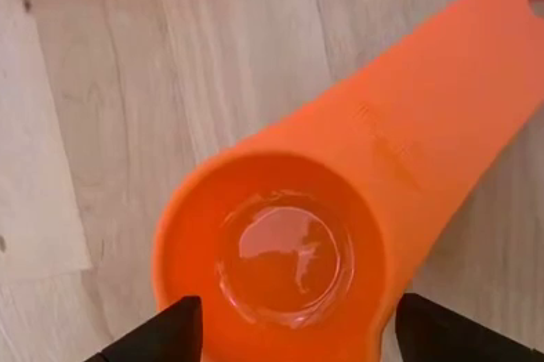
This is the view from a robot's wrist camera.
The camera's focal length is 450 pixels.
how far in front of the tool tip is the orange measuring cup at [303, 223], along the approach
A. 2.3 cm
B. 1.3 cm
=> A. 2.3 cm
